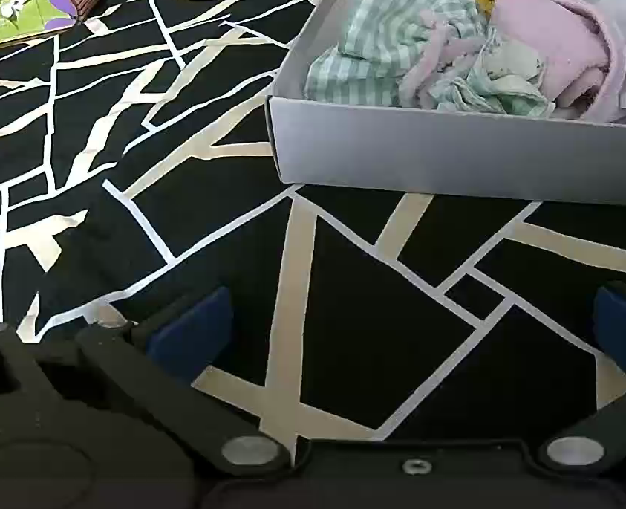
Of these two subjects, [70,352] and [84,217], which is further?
[84,217]

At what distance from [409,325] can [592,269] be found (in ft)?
0.195

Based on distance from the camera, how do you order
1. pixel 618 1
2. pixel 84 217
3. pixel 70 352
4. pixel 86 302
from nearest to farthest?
pixel 70 352 < pixel 86 302 < pixel 84 217 < pixel 618 1

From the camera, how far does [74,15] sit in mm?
335

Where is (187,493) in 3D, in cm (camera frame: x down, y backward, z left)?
(2.8, -5.9, 1.5)

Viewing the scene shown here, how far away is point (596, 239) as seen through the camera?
0.529ft

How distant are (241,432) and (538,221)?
5.25 inches

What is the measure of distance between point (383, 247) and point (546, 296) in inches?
2.06

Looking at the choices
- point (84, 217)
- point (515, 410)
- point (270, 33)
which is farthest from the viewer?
point (270, 33)

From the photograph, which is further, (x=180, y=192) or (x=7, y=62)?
(x=7, y=62)

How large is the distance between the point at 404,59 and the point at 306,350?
0.100 m

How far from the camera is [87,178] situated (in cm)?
21.1

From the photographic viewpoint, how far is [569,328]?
14.2cm

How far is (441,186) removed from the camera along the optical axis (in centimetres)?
18.1

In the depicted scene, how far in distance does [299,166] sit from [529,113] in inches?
3.15

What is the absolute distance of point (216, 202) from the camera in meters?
0.193

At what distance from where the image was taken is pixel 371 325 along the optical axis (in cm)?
15.3

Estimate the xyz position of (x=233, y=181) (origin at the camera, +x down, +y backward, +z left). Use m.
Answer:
(-0.026, -0.200, 0.029)

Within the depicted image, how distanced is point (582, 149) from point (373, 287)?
0.078 metres

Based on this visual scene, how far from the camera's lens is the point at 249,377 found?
5.76 inches

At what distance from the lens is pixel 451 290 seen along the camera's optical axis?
0.157m

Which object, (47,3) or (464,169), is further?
(47,3)

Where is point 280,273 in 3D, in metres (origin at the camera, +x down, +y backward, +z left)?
(0.006, -0.169, 0.010)
